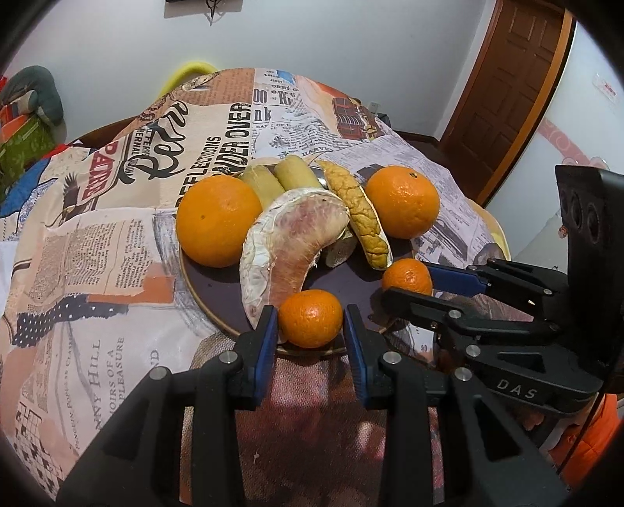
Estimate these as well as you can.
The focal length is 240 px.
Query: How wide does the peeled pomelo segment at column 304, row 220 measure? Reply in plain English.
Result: I'd put it at 44 millimetres.
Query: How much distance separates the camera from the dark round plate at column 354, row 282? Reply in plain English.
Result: About 188 millimetres from the camera.
